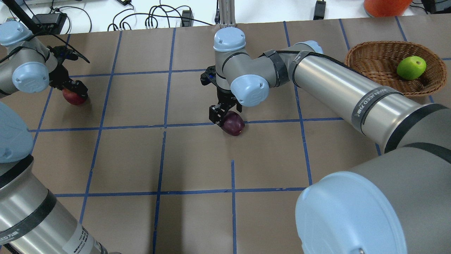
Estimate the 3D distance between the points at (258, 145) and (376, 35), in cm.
68.7
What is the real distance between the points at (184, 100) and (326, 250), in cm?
78.2
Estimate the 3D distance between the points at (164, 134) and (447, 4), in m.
1.317
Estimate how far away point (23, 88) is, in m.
0.627
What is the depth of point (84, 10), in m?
1.295
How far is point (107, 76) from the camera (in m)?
0.997
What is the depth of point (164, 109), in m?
0.922
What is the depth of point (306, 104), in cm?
90.0
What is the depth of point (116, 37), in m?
1.091
